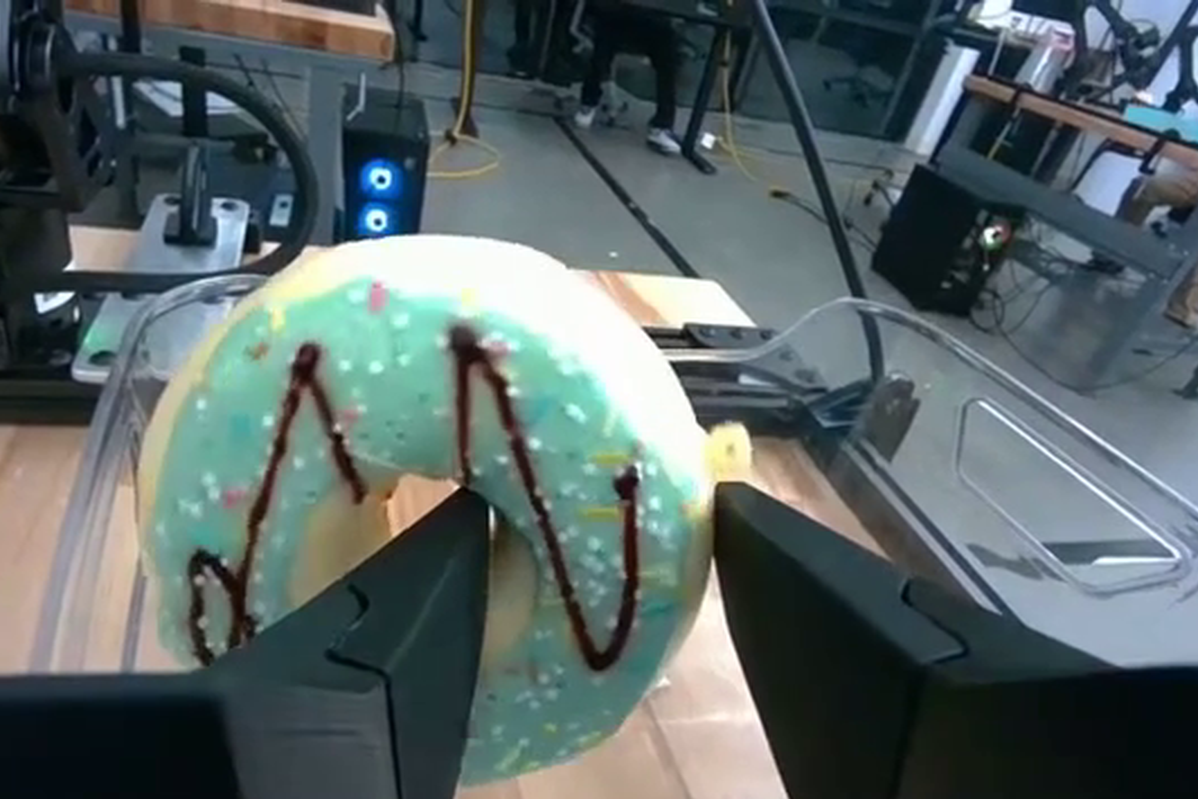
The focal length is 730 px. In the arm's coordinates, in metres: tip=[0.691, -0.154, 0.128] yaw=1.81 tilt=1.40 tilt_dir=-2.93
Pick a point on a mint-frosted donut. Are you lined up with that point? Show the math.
Mint-frosted donut: pixel (428, 358)
Where the gripper would land if lowered vertically: (619, 524)
Gap right in the image ~ -0.029 m
Gap up in the image ~ -0.001 m
Image right, in the arm's axes = (cos(yaw), sin(yaw)) = (cos(1.81), sin(1.81)) = (-0.237, 0.972)
Image up, in the arm's axes = (-sin(yaw), cos(yaw)) = (-0.972, -0.237)
Move = gap right * image right + gap up * image up = -0.029 * (-0.237, 0.972) + (-0.001) * (-0.972, -0.237) = (0.008, -0.028) m
New position = tip + move = (0.691, -0.154) + (0.008, -0.028) = (0.699, -0.182) m
Length of the move = sqrt(0.008**2 + (-0.028)**2) = 0.029 m
Lined up (within 0.02 m)? 0.029 >= 0.02, so no
